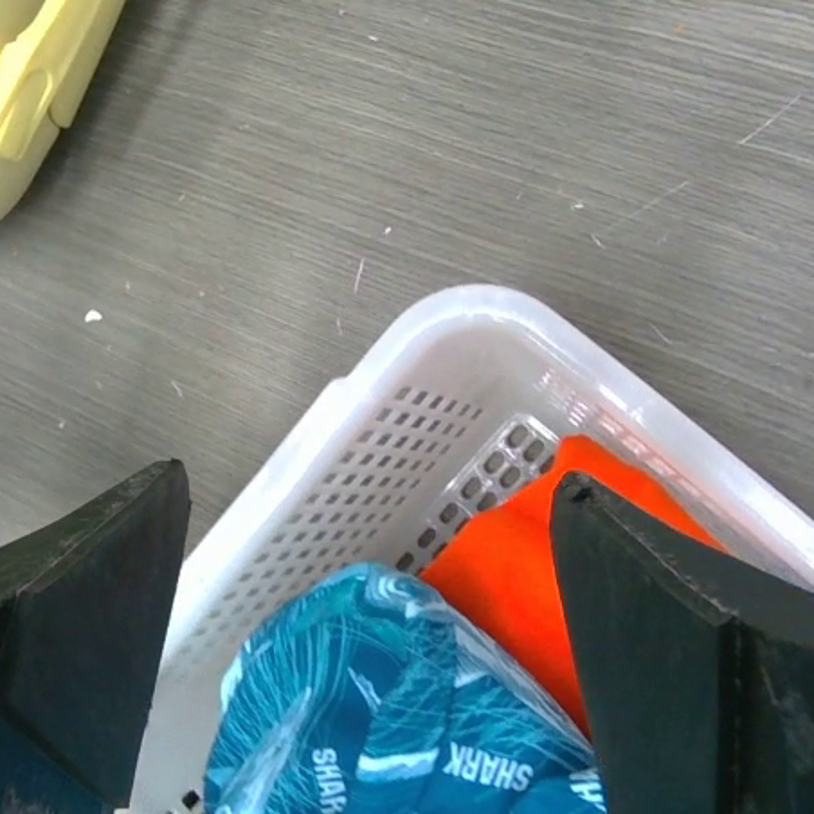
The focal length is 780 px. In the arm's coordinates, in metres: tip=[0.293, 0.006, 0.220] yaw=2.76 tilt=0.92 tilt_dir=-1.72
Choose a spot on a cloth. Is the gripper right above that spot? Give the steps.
Cloth: at (488, 571)
Where the gripper would land: (502, 438)
Gap right in the picture ≈ 0.007 m
Gap up in the picture ≈ -0.040 m
Picture right, in the arm's axes = (cos(yaw), sin(yaw)) = (cos(2.76), sin(2.76)) = (-0.928, 0.372)
Picture up, in the arm's axes = (-sin(yaw), cos(yaw)) = (-0.372, -0.928)
Move = gap right · picture right + gap up · picture up = 0.007 · (-0.928, 0.372) + (-0.040) · (-0.372, -0.928) = (0.008, 0.040) m
Goal = tip + move = (0.293, 0.006) + (0.008, 0.040) = (0.301, 0.046) m
Length of the move = √(0.008² + 0.040²) = 0.041 m
Lined up (within 0.02 m)? 0.041 ≥ 0.02, so no
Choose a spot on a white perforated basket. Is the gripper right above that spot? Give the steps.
White perforated basket: at (483, 380)
Where the gripper would land: (502, 438)
Gap right in the picture ≈ -0.001 m
Gap up in the picture ≈ 0.023 m
Picture right, in the arm's axes = (cos(yaw), sin(yaw)) = (cos(2.76), sin(2.76)) = (-0.928, 0.372)
Picture up, in the arm's axes = (-sin(yaw), cos(yaw)) = (-0.372, -0.928)
Move = gap right · picture right + gap up · picture up = -0.001 · (-0.928, 0.372) + 0.023 · (-0.372, -0.928) = (-0.008, -0.022) m
Goal = tip + move = (0.293, 0.006) + (-0.008, -0.022) = (0.285, -0.016) m
Length of the move = √((-0.008)² + (-0.022)²) = 0.023 m
Lined up (within 0.02 m)? 0.023 ≥ 0.02, so no
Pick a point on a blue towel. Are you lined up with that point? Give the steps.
Blue towel: at (388, 719)
Where the gripper would land: (502, 438)
Gap right in the picture ≈ -0.020 m
Gap up in the picture ≈ -0.081 m
Picture right, in the arm's axes = (cos(yaw), sin(yaw)) = (cos(2.76), sin(2.76)) = (-0.928, 0.372)
Picture up, in the arm's axes = (-sin(yaw), cos(yaw)) = (-0.372, -0.928)
Move = gap right · picture right + gap up · picture up = -0.020 · (-0.928, 0.372) + (-0.081) · (-0.372, -0.928) = (0.049, 0.068) m
Goal = tip + move = (0.293, 0.006) + (0.049, 0.068) = (0.342, 0.074) m
Length of the move = √(0.049² + 0.068²) = 0.084 m
Lined up (within 0.02 m)? 0.084 ≥ 0.02, so no
